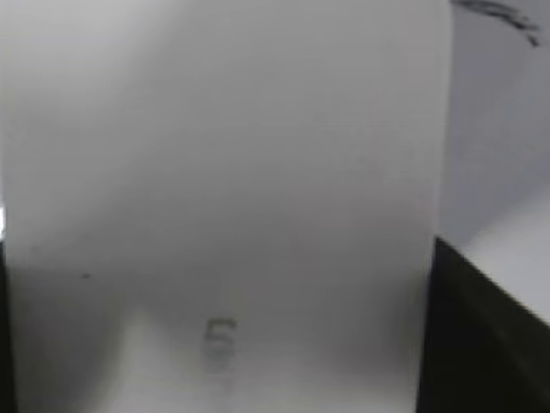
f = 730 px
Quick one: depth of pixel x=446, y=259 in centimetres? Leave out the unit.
10.9

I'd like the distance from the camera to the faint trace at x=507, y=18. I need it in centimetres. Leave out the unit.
13.1

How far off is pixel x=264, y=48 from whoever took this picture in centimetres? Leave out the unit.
9.6

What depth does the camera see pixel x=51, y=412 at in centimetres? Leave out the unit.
11.0

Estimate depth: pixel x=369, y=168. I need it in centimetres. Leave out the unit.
10.2

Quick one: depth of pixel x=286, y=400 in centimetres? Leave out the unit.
11.2

